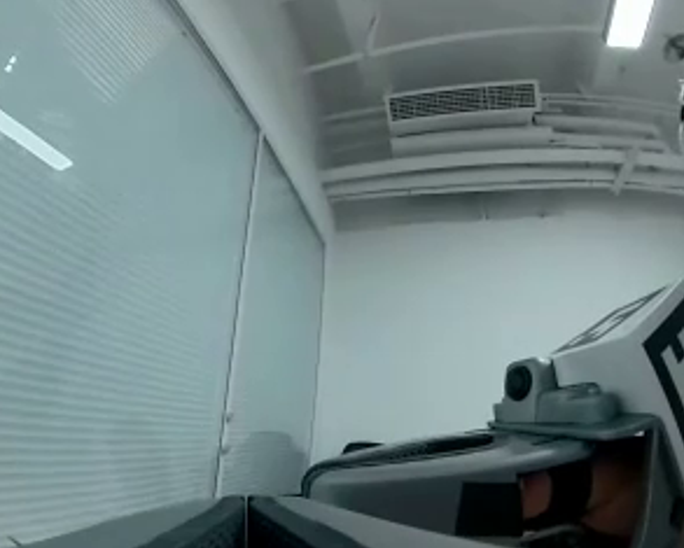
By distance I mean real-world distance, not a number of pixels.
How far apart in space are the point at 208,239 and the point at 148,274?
11.69 inches

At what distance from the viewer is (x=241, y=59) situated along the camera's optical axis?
4.344 feet

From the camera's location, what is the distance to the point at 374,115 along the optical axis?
2.46 meters

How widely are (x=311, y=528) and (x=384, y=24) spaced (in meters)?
2.63

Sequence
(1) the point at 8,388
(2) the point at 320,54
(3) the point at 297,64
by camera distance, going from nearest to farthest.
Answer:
1. (1) the point at 8,388
2. (3) the point at 297,64
3. (2) the point at 320,54

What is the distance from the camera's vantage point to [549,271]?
232.3cm

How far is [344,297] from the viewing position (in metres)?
2.40

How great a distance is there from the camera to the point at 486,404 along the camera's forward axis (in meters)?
2.03

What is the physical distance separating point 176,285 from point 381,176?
177.9 centimetres

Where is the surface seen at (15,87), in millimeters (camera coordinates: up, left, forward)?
(360, 533, 416)

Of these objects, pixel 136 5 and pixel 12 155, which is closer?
pixel 12 155

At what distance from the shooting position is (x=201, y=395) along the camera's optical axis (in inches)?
35.81

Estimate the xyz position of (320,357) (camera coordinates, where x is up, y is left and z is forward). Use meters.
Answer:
(-0.534, 0.122, 2.217)

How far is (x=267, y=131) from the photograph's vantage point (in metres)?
1.51

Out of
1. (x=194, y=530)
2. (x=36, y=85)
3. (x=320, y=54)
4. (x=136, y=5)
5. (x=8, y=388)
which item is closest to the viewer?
(x=194, y=530)

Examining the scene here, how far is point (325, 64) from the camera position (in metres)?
1.86

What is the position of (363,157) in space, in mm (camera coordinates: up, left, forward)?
(849, -170, 2609)

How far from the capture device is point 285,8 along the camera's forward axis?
6.480 ft

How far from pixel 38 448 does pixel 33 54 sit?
742mm

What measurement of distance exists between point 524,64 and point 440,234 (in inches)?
51.83

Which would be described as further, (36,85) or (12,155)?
(36,85)

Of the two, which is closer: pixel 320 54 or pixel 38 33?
pixel 38 33

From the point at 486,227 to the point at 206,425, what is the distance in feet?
7.42
